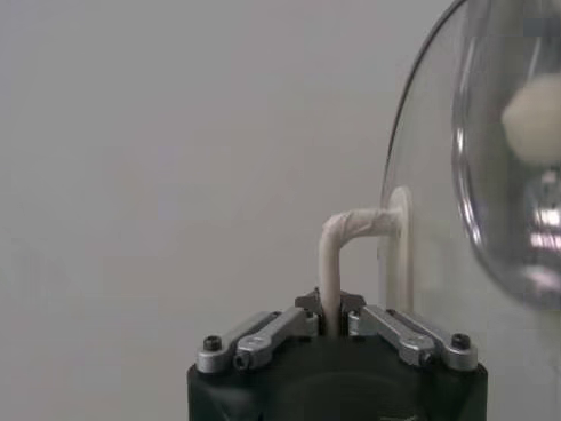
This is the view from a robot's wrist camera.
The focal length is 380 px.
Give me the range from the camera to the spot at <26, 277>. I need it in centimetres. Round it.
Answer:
54 centimetres
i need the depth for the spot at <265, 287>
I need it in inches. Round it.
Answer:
21 inches
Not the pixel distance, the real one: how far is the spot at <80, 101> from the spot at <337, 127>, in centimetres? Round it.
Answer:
37 centimetres
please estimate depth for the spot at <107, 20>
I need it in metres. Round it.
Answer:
0.55 metres
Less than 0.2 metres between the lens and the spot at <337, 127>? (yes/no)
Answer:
no
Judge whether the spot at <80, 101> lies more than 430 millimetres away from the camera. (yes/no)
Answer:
yes
